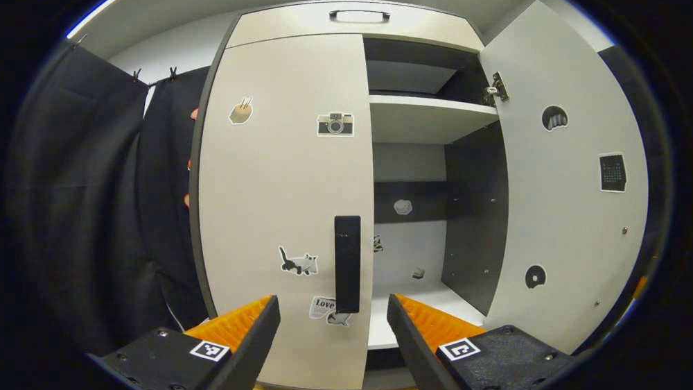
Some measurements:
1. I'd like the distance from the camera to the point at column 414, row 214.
The point at column 414, row 214 lies at roughly 23.3 in from the camera.
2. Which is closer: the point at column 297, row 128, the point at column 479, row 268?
Between the point at column 297, row 128 and the point at column 479, row 268, the lens is nearest to the point at column 297, row 128.
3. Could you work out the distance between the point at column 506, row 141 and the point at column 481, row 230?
distance from the point at column 506, row 141 to the point at column 481, row 230 is roughly 8.6 in
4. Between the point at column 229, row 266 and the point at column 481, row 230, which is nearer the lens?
Of the point at column 481, row 230 and the point at column 229, row 266, the one in front from the camera's view is the point at column 229, row 266.
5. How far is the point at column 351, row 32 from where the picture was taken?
From the viewpoint of this photo, the point at column 351, row 32 is 11.6 in away.
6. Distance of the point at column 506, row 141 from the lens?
The point at column 506, row 141 appears at a camera distance of 11.7 in.
